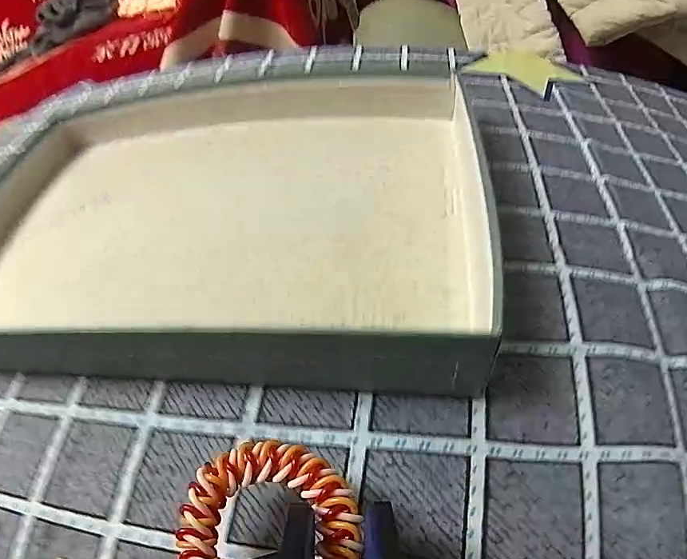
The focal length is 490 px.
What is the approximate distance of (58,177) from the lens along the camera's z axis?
31.3 centimetres

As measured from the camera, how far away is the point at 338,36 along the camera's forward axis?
0.962 metres

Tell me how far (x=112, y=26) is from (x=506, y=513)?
1368mm

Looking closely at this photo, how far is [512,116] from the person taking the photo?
0.310m

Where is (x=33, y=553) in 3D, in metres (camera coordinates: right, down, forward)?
(-0.113, 0.090, 0.129)

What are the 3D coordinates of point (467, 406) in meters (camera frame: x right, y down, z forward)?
(0.043, 0.042, 0.160)

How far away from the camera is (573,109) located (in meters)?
0.323

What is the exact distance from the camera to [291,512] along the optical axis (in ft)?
0.344

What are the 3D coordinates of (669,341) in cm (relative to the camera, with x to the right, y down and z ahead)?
(13.6, 1.8, 17.3)

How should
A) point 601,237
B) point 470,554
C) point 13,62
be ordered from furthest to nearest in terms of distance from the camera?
1. point 13,62
2. point 601,237
3. point 470,554

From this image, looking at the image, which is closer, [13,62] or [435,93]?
[435,93]

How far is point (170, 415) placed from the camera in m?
0.167

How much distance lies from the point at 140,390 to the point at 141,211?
12.1 centimetres

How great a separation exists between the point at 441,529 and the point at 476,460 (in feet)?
0.086

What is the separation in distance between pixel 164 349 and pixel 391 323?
84 millimetres

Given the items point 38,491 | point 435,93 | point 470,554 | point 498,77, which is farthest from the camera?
point 498,77

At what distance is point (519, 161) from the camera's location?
10.52 inches

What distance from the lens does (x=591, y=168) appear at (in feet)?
0.869

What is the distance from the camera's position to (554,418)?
154 mm

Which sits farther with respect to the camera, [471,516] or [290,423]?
[290,423]

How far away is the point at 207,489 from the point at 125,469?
0.052m

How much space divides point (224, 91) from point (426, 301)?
0.207 metres

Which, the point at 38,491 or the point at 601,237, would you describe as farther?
the point at 601,237
